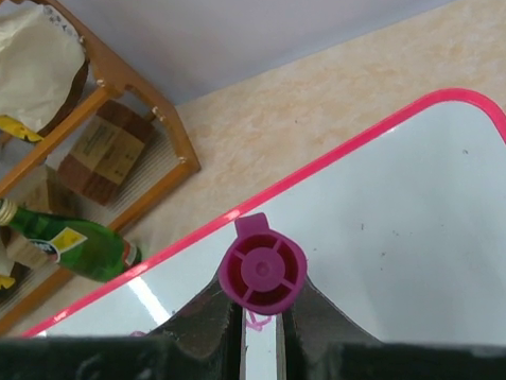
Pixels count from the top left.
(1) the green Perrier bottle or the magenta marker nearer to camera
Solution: the magenta marker
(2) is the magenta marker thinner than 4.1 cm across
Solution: yes
